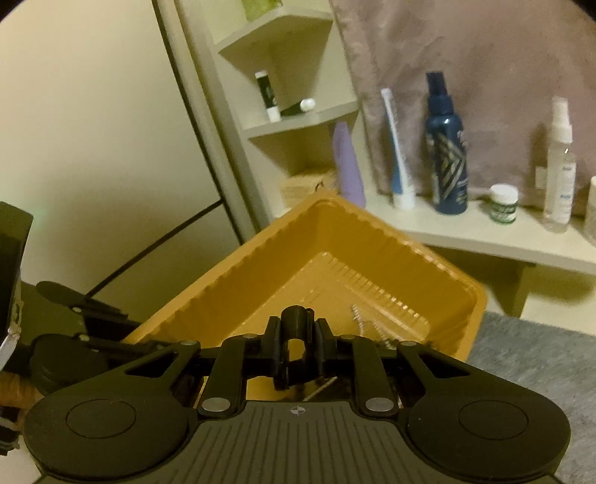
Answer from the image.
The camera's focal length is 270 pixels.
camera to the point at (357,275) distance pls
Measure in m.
0.307m
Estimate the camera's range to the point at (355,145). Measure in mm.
346mm
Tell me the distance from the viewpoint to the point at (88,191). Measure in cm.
33.7cm
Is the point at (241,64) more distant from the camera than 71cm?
no
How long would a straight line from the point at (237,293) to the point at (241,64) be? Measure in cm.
29.3cm
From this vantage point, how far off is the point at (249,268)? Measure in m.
0.255m
